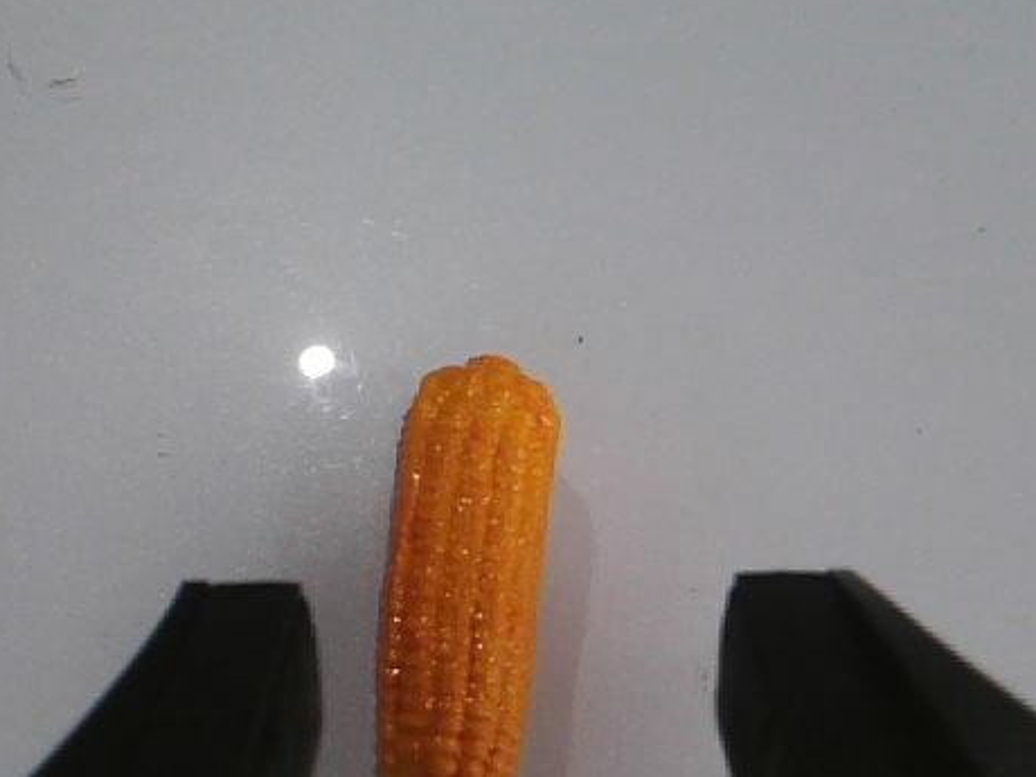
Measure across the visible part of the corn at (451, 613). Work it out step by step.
Actual size ≈ 4.0 cm
Endpoints: (383, 606), (535, 623)
Size in pixels = √((535 − 383)² + (623 − 606)²) = 153 px
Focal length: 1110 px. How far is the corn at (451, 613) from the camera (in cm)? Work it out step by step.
Distance = focal length × actual size ÷ size in pixels = 1110 × 4.0 ÷ 153 = 29.0 cm
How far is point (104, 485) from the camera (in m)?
0.351
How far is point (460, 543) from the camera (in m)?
0.291
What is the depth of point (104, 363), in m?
0.374
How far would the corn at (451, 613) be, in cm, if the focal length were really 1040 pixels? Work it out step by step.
Distance = focal length × actual size ÷ size in pixels = 1040 × 4.0 ÷ 153 = 27.2 cm
